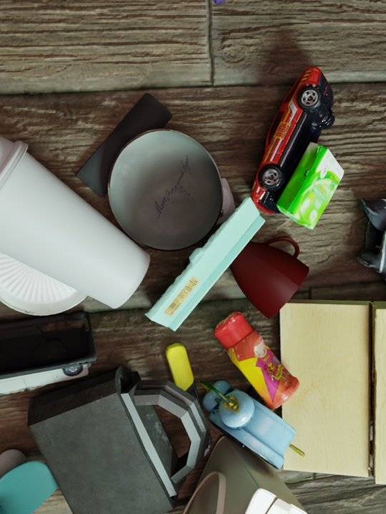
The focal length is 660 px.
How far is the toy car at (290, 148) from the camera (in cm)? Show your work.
Opposite edges: (327, 80), (252, 201)
Actual size across the view ~ 18.3 cm
Size in pixels = sqrt((327 - 252)**2 + (201 - 80)**2) = 142 px
Distance = focal length * actual size / size in pixels = 660 * 18.3 / 142 = 85.1 cm
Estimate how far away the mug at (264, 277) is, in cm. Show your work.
Opposite edges: (296, 242), (246, 297)
Actual size across the view ~ 10.0 cm
Size in pixels = sqrt((296 - 246)**2 + (297 - 242)**2) = 74 px
Distance = focal length * actual size / size in pixels = 660 * 10.0 / 74 = 89.2 cm
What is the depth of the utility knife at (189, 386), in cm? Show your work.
Opposite edges: (173, 343), (204, 454)
Actual size across the view ~ 16.0 cm
Size in pixels = sqrt((204 - 173)**2 + (454 - 343)**2) = 115 px
Distance = focal length * actual size / size in pixels = 660 * 16.0 / 115 = 91.8 cm
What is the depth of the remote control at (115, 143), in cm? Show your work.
Opposite edges: (160, 102), (88, 187)
Actual size across the view ~ 14.2 cm
Size in pixels = sqrt((160 - 88)**2 + (187 - 102)**2) = 111 px
Distance = focal length * actual size / size in pixels = 660 * 14.2 / 111 = 84.4 cm
